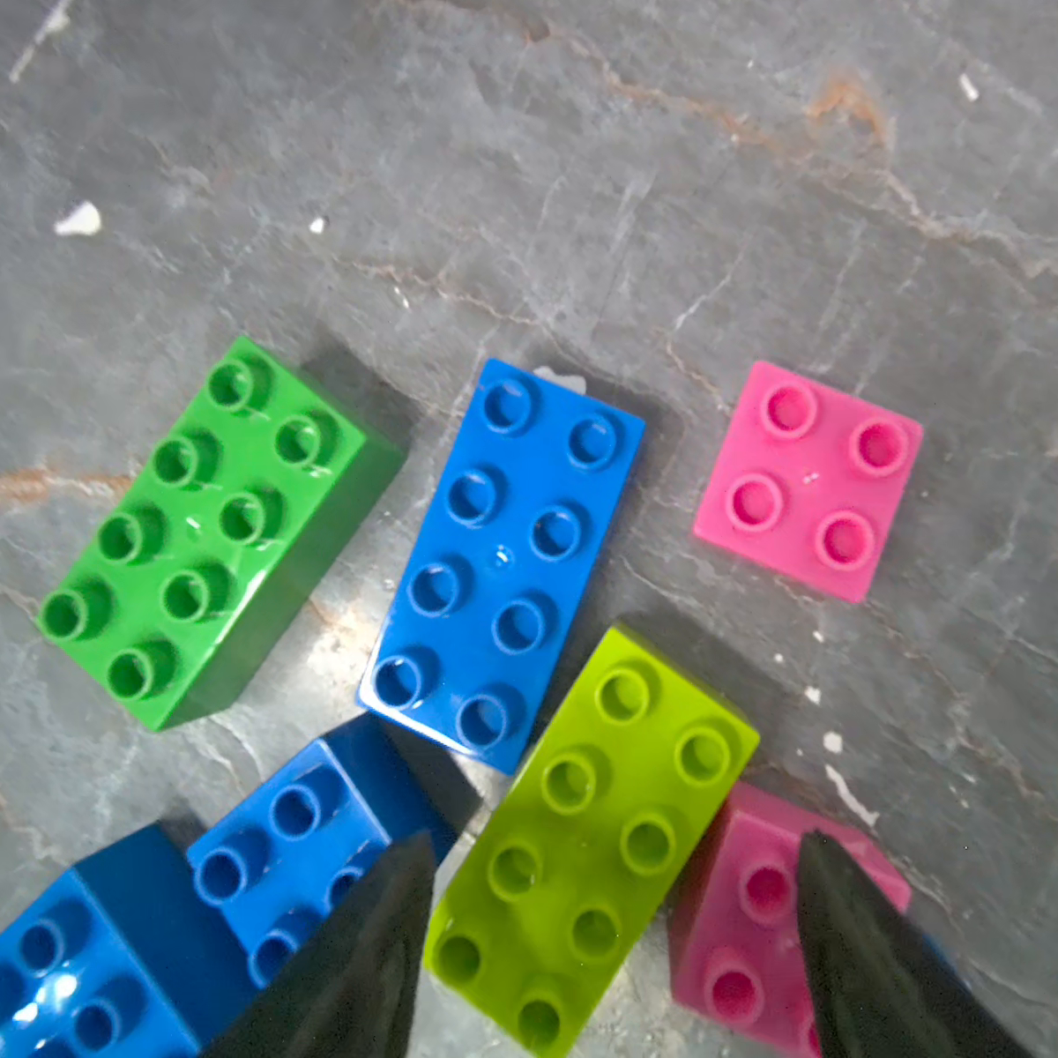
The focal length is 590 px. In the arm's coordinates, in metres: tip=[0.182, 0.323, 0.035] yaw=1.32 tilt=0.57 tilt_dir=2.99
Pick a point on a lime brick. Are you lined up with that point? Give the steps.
Lime brick: at (585, 805)
Spot straight below the gripper: (624, 847)
Gap right in the picture ≈ -0.007 m
Gap up in the picture ≈ 0.007 m
Picture right, in the arm's axes = (cos(yaw), sin(yaw)) = (cos(1.32), sin(1.32)) = (0.248, 0.969)
Picture up, in the arm's axes = (-sin(yaw), cos(yaw)) = (-0.969, 0.248)
Move = gap right * picture right + gap up * picture up = -0.007 * (0.248, 0.969) + 0.007 * (-0.969, 0.248) = (-0.009, -0.005) m
Target = tip + move = (0.182, 0.323) + (-0.009, -0.005) = (0.173, 0.318) m
Length of the move = sqrt((-0.009)^2 + (-0.005)^2) = 0.010 m
Lined up (within 0.02 m)? 0.010 < 0.02, so yes
